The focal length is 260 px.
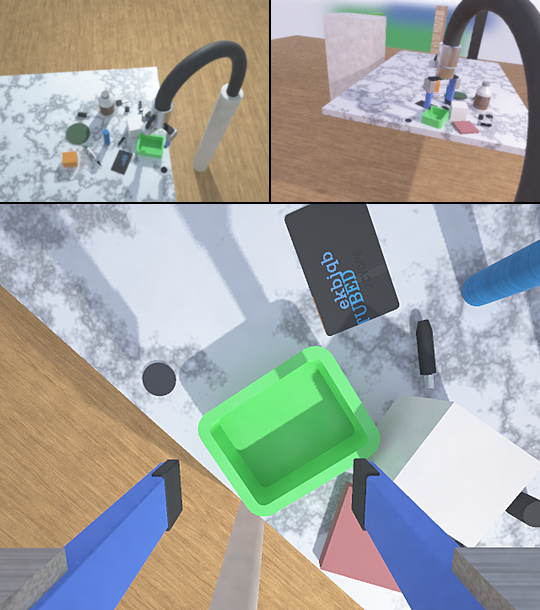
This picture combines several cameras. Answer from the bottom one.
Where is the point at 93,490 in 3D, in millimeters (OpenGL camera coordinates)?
(-685, -322, -994)

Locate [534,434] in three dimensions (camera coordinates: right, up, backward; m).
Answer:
(0.192, -0.020, -0.187)

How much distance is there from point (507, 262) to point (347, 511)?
17.9cm

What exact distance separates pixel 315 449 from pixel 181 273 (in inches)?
6.20

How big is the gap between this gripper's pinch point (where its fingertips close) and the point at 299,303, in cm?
12.6

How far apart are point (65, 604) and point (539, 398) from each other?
10.79 inches

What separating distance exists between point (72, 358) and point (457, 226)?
1.141 meters

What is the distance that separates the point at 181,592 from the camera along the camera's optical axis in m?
1.035

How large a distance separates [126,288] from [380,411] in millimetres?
203

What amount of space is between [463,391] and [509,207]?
0.123 meters

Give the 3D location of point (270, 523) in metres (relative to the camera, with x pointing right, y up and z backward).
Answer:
(0.000, -0.091, -0.200)

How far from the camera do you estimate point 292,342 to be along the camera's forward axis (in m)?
0.184

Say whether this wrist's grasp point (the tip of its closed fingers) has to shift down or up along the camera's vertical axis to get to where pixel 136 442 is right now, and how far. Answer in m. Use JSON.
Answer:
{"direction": "down", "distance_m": 0.098}

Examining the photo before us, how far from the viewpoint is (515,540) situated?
19.6 centimetres

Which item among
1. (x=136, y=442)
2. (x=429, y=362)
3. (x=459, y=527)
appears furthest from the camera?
(x=136, y=442)

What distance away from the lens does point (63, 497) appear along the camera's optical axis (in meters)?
1.001

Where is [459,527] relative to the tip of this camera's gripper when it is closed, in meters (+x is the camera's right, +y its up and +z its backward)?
(0.102, -0.026, -0.012)

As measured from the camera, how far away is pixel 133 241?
179 millimetres

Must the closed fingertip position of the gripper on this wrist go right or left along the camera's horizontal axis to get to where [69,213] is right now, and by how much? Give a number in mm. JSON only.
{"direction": "left", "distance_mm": 137}

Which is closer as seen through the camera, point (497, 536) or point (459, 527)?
point (459, 527)

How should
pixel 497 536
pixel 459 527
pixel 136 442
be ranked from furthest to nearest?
pixel 136 442
pixel 497 536
pixel 459 527

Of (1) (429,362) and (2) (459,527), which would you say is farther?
(1) (429,362)

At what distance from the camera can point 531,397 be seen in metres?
0.184

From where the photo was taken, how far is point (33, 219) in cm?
17.9

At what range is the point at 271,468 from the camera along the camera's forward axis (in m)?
0.192

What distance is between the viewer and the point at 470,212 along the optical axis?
0.560 ft
